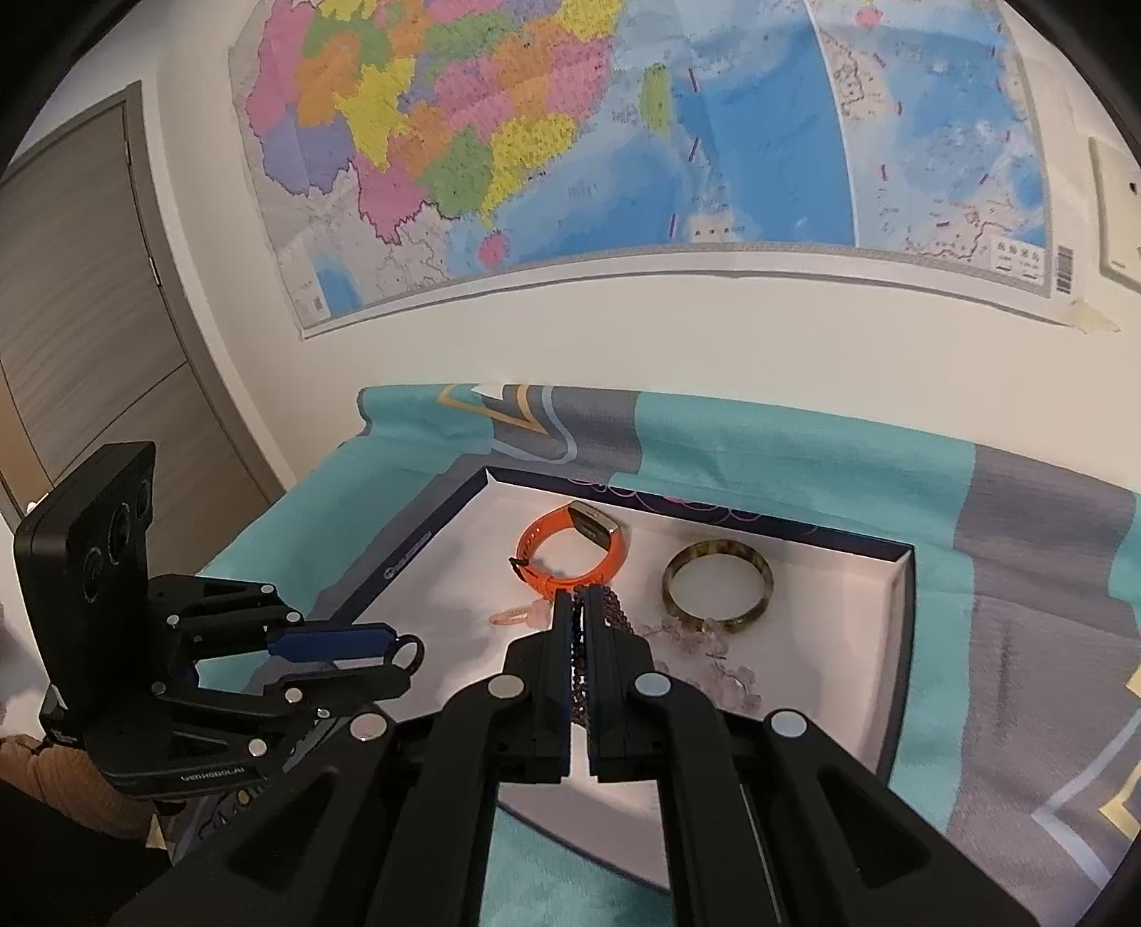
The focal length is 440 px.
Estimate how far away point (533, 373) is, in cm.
39.1
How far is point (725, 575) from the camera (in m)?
0.23
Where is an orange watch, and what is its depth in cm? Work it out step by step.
Location: (600, 529)
Edges: (517, 575), (620, 529)
Size in pixels = √((620 − 517)² + (575 − 529)²) = 113 px
Physical size ≈ 6.7 cm
Distance = focal length × physical size ÷ size in pixels = 440 × 6.7 ÷ 113 = 26.1 cm
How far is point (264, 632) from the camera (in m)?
0.15
